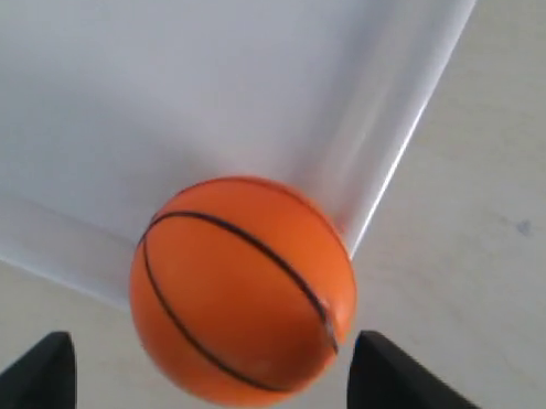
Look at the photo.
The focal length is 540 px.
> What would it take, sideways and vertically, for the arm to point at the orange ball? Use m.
right by 0.007 meters, up by 0.018 meters
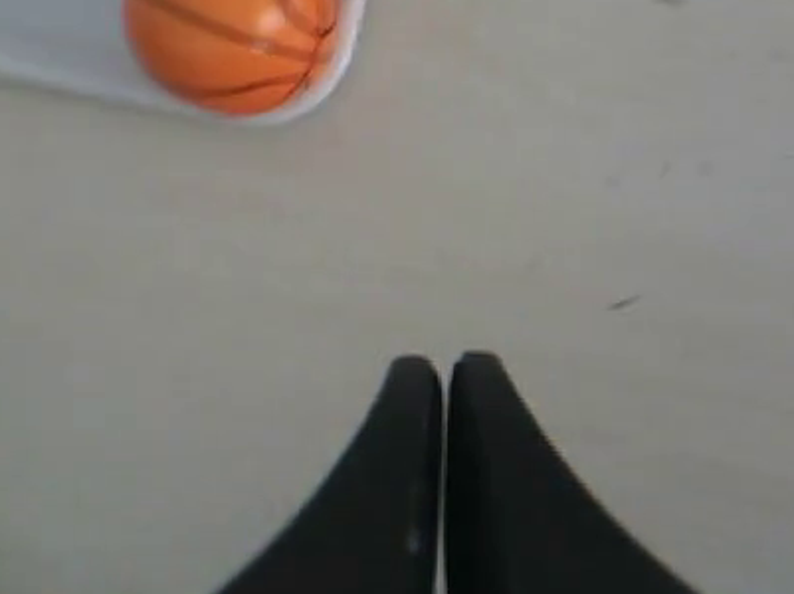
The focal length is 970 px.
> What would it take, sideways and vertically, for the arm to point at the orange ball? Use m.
left by 0.057 meters, up by 0.022 meters
